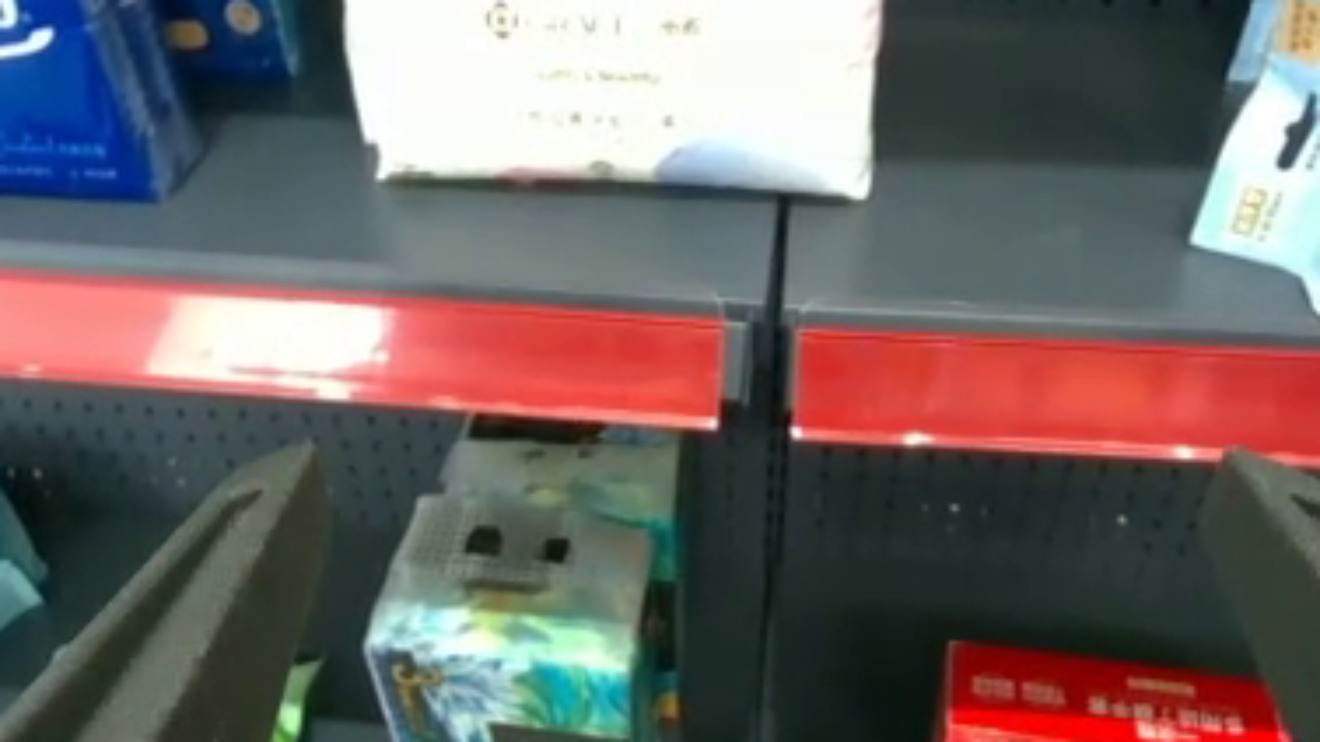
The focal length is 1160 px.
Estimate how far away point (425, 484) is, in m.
0.80
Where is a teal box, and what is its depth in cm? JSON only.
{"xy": [505, 617], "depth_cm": 57.1}
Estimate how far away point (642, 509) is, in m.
0.63
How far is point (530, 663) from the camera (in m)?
0.56
